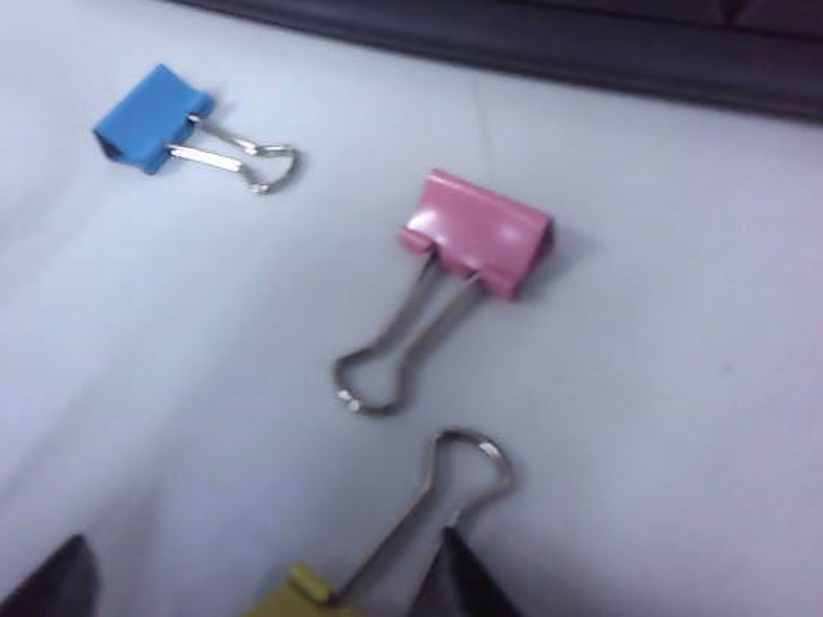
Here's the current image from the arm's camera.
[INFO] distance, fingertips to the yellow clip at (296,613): 16 millimeters
